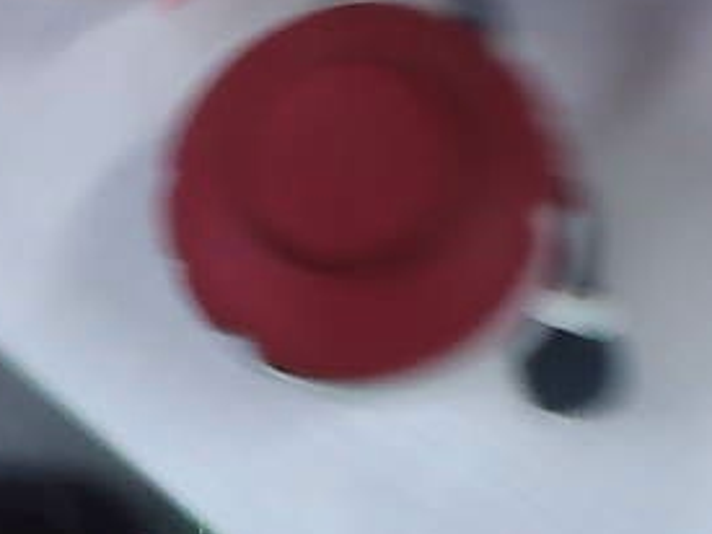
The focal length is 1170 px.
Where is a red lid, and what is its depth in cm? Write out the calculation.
Pixel: (368, 162)
Edges: (186, 264), (534, 117)
Span in pixels = sqrt((534 - 186)^2 + (264 - 117)^2) = 378 px
Actual span: about 6.1 cm
Distance = focal length * actual span / span in pixels = 1170 * 6.1 / 378 = 18.9 cm
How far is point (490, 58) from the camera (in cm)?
19.4
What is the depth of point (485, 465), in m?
0.242
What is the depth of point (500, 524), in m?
0.240
